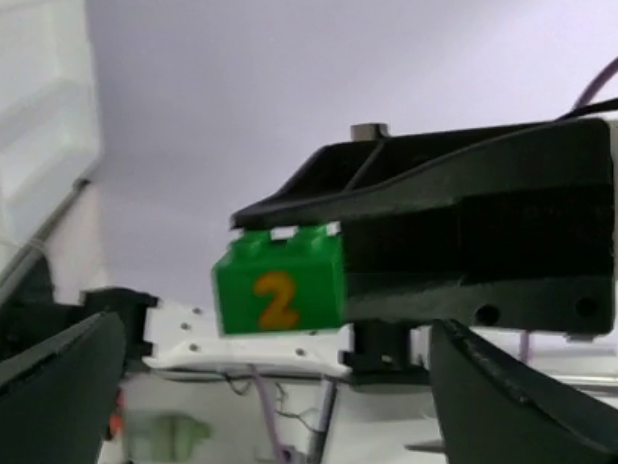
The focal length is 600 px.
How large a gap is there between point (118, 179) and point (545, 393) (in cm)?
79.1

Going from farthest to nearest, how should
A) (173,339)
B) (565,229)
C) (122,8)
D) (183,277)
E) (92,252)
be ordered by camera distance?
1. (183,277)
2. (92,252)
3. (122,8)
4. (173,339)
5. (565,229)

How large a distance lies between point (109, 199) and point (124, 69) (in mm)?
183

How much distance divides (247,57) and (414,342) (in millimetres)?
412

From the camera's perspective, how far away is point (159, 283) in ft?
2.949

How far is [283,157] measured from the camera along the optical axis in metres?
0.815

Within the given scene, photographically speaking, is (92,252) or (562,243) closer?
(562,243)

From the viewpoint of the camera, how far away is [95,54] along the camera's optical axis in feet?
2.438

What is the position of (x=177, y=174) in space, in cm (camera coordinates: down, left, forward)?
(-7.8, 18.1, 82.1)

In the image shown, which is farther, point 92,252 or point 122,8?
point 92,252

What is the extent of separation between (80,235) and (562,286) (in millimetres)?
692

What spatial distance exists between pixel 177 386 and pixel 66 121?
1.812ft

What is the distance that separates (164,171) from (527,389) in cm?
76.7

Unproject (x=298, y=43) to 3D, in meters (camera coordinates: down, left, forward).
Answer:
(-0.233, 0.014, 0.749)

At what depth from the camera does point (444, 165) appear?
0.610 feet

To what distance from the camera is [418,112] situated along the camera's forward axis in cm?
79.4

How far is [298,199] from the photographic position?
187 mm

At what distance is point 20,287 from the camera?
598 mm

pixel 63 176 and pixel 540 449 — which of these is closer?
pixel 540 449

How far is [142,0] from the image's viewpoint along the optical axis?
0.718m

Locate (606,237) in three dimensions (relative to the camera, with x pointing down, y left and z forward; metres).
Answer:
(0.002, -0.095, 0.191)

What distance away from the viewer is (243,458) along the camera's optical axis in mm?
1124

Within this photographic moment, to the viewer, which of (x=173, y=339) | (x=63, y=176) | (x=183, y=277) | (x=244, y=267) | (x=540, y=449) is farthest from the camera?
(x=183, y=277)
